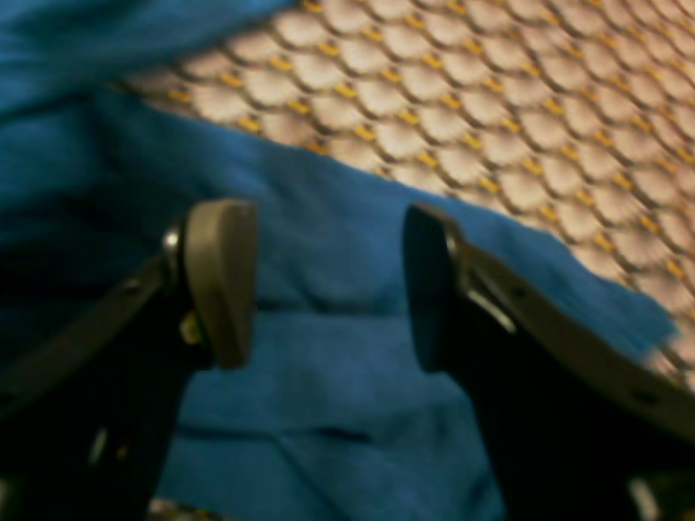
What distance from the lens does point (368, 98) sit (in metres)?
0.217

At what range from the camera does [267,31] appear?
0.210 meters

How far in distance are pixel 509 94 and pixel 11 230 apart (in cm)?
26.0

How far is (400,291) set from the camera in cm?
19.5

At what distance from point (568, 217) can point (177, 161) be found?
0.209 m

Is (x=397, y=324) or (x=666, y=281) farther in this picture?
(x=666, y=281)

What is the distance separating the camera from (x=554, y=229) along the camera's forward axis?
0.225 metres

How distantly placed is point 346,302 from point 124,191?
11.3 centimetres

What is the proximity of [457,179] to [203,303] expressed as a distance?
0.173 m

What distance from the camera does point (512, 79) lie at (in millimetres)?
235

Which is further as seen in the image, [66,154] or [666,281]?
[666,281]

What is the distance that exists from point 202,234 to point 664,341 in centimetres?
25.4

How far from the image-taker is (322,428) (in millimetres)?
166

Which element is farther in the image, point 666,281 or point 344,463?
point 666,281

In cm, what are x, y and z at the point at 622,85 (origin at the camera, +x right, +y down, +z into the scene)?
(16.8, -10.7, 25.0)

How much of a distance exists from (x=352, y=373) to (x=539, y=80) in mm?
200

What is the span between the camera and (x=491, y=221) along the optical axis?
20.1 cm

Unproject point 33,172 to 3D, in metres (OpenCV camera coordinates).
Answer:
(-0.137, -0.038, 0.165)

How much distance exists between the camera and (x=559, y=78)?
0.791 ft

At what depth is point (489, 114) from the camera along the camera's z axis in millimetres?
229

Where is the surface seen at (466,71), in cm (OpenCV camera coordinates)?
(6.8, -10.8, 23.1)
